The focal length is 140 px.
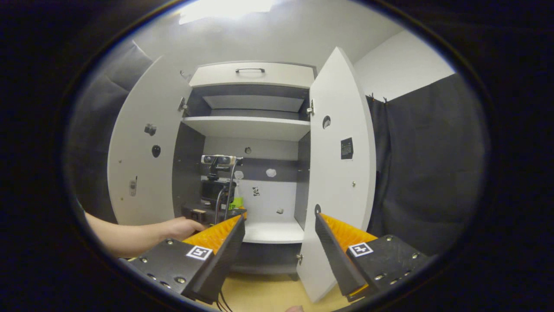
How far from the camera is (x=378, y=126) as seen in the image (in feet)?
2.85

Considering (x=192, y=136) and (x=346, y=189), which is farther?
(x=192, y=136)

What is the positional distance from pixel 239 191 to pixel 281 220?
274 millimetres

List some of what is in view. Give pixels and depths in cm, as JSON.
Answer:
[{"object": "thin dark bar handle", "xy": [249, 69], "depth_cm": 42.9}]

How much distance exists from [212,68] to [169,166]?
46.5 cm

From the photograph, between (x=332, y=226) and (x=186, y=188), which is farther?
(x=186, y=188)

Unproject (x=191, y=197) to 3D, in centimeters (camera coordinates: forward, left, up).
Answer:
(53.5, 40.1, -20.1)

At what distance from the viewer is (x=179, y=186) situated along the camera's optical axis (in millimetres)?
435

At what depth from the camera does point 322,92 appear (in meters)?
0.35

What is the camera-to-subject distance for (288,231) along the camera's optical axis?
0.51m

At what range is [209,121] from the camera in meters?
0.44

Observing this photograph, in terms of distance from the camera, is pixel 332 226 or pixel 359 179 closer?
pixel 332 226

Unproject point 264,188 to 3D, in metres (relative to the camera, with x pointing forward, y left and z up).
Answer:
(0.683, 0.068, -0.166)

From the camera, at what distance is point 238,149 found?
27.13 inches

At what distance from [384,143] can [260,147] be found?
36.86 inches

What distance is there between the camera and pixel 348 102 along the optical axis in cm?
21.9

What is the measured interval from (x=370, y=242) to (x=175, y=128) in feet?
1.79

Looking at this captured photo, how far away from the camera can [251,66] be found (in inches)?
17.05
